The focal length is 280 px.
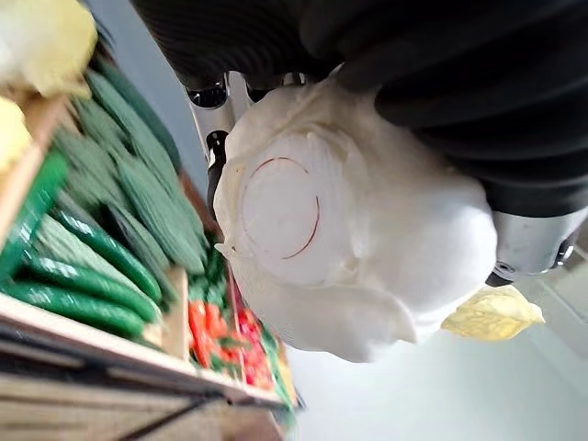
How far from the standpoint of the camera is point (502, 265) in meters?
0.08

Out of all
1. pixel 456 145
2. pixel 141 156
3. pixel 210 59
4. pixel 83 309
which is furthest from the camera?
pixel 141 156

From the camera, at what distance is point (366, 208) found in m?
0.07

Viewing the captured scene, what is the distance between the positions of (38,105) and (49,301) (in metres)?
0.23

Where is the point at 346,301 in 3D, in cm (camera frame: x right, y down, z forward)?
(1.3, 2.0, 7.8)

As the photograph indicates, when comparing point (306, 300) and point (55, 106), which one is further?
point (55, 106)

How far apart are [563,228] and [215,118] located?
120 millimetres

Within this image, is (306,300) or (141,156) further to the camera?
(141,156)

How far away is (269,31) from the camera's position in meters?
0.07

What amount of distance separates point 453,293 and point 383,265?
0.79 inches

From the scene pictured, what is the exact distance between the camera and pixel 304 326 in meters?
0.08

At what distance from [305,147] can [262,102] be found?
1.14 inches

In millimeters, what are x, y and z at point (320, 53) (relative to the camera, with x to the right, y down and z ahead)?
(4, -41, 66)

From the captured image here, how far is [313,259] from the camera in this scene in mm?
79

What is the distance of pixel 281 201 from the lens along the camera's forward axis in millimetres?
80

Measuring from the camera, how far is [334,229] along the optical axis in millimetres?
76

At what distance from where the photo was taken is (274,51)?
0.252 feet

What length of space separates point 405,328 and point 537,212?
4.3 cm

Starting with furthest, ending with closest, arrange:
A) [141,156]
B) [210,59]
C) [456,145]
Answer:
[141,156], [210,59], [456,145]

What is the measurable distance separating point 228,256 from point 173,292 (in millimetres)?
434

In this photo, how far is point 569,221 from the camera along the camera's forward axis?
68 millimetres

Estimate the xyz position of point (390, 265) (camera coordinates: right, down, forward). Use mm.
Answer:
(23, 10, 72)

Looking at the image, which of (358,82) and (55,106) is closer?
(358,82)
